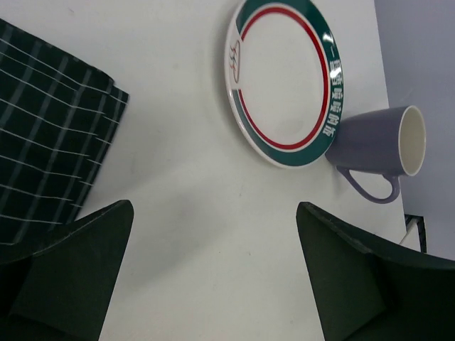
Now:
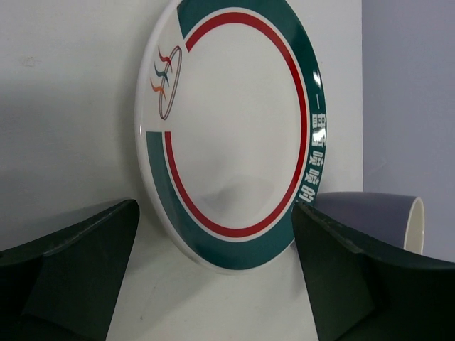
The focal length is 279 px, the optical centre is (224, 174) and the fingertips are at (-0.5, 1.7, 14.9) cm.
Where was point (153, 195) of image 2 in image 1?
[240, 124]
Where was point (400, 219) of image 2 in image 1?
[394, 125]
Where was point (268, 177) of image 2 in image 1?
[303, 111]
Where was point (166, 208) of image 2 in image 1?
[246, 129]
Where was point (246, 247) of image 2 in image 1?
[293, 154]
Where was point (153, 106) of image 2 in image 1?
[232, 76]
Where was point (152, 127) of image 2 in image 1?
[233, 87]
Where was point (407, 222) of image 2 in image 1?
[399, 126]
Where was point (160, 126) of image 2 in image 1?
[235, 86]
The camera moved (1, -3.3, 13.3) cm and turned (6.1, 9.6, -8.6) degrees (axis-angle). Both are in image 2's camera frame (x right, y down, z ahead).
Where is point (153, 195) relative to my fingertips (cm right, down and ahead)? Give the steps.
In image 1: (240, 124)
Lens distortion: small
With the camera's turn undone = (240, 124) rotated by (-6.1, -9.6, 8.6) degrees = (198, 153)
Parallax in x = 198 - 153 = 45 px
Pixels from centre = 198 - 224 = -26 px
Depth = (focal length * move right - pixels from centre * move ahead) / parallax = (279 * 1 - (-26) * 13.3) / 45 = (279 - (-345.8)) / 45 = 624.8 / 45 = 13.9 cm
Right of the camera = (x - centre x) * depth / focal length = (153 - 224) * 13.9 / 279 = -3.5 cm
Down from the camera = (y - centre y) * depth / focal length = (195 - 174) * 13.9 / 279 = 1.0 cm
Offset = (right, down, depth) - fingertips = (-3.5, 1.0, 13.9) - (-0.5, 1.7, 14.9) = (-3.0, -0.7, -1.0) cm
Is that point where the fingertips would close? maybe
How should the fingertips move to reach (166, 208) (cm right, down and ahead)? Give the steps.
In image 1: (246, 129)
Lens distortion: small
With the camera's turn undone = (246, 129) rotated by (-6.1, -9.6, 8.6) degrees = (203, 159)
Parallax in y = 159 - 208 = -49 px
Pixels from centre = 159 - 174 = -15 px
Depth = (focal length * move down - pixels from centre * move ahead) / parallax = (279 * (-3.3) - (-15) * 13.3) / (-49) = (-920.7 - (-199.5)) / (-49) = -721.2 / (-49) = 14.7 cm
Right of the camera = (x - centre x) * depth / focal length = (166 - 224) * 14.7 / 279 = -3.1 cm
Down from the camera = (y - centre y) * depth / focal length = (208 - 174) * 14.7 / 279 = 1.8 cm
Offset = (right, down, depth) - fingertips = (-3.1, 1.8, 14.7) - (-0.5, 1.7, 14.9) = (-2.6, 0.1, -0.2) cm
Is that point where the fingertips would close? maybe
